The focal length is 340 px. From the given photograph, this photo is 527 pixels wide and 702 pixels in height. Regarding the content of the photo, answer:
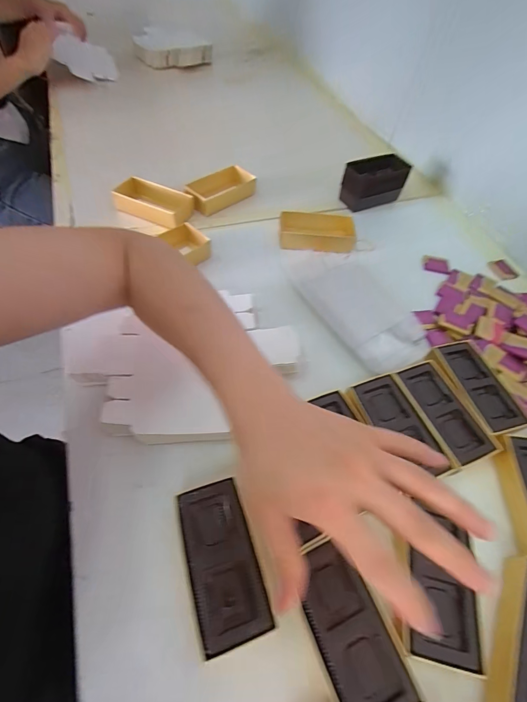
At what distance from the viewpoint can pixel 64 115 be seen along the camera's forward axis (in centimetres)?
87.2

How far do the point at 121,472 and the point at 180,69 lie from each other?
3.538 ft

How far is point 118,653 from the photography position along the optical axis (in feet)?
0.834

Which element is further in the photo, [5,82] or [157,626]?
[5,82]

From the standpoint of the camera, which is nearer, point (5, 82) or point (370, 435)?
point (370, 435)

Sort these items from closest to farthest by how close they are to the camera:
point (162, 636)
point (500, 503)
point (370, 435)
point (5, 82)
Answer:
1. point (370, 435)
2. point (162, 636)
3. point (500, 503)
4. point (5, 82)

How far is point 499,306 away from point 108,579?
21.92 inches

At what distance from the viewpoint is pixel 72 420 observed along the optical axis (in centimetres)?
37.8

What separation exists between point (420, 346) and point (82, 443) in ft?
1.309

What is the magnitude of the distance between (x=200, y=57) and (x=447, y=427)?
1.054 metres

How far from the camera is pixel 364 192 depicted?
1.899 ft

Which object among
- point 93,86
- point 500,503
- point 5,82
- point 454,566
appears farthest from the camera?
point 93,86

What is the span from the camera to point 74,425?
0.380 meters

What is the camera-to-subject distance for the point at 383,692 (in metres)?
0.236

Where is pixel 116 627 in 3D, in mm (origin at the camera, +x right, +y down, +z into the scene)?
(-113, 213, 263)

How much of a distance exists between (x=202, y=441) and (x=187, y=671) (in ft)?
0.567

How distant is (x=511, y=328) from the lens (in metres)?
0.460

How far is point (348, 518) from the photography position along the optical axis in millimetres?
192

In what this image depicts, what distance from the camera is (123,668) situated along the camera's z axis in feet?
0.821

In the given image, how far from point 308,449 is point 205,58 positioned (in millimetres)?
1086

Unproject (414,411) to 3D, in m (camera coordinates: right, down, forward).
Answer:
(0.162, 0.065, 0.367)

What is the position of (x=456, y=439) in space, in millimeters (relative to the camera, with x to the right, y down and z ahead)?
(199, 91, 352)
